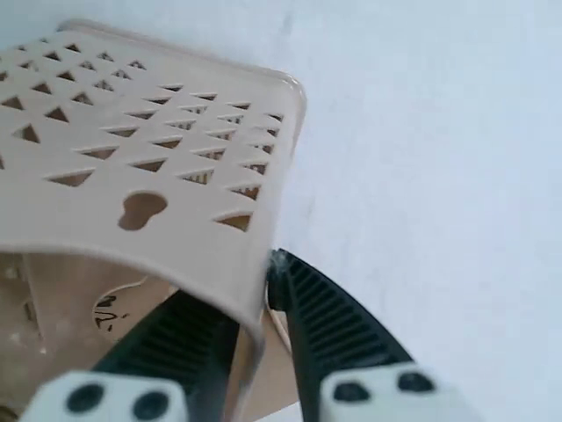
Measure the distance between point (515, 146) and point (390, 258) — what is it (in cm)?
11.5

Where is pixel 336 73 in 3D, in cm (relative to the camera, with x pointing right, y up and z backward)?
(4.0, 8.8, -26.6)

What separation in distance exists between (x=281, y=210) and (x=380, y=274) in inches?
3.19

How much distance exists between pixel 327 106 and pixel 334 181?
0.164ft

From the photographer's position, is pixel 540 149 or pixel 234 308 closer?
pixel 234 308

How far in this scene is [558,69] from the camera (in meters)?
0.27

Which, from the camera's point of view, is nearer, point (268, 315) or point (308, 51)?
point (268, 315)

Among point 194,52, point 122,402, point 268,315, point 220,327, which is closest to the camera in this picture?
point 122,402

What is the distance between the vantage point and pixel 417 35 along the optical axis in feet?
0.88

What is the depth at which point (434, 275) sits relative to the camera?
0.27m

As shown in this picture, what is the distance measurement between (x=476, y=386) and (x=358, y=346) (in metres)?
0.24

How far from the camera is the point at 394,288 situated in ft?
0.90

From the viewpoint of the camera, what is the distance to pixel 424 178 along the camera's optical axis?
0.890 ft

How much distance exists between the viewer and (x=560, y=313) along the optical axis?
27.9cm

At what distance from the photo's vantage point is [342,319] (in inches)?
3.91

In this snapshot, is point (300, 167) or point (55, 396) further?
point (300, 167)

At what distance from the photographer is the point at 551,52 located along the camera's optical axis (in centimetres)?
27.2

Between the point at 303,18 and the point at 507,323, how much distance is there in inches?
9.87

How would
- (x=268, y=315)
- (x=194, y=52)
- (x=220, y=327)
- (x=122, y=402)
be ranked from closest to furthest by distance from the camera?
1. (x=122, y=402)
2. (x=220, y=327)
3. (x=268, y=315)
4. (x=194, y=52)

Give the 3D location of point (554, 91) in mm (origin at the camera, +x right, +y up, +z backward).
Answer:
(191, 78, -273)

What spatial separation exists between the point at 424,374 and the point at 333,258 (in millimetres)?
192

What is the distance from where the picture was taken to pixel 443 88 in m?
0.27

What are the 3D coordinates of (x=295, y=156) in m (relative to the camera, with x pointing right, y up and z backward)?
(0.013, 0.033, -0.266)
